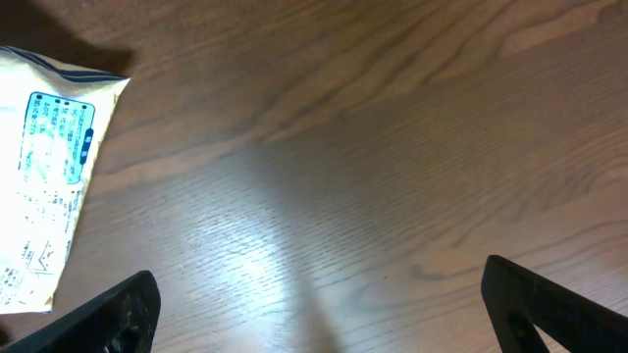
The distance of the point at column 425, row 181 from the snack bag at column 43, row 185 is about 12.0 inches.
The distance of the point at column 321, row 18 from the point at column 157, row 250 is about 9.4 inches.
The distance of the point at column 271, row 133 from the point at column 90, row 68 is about 5.4 inches.
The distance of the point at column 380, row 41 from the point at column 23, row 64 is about 9.5 inches.
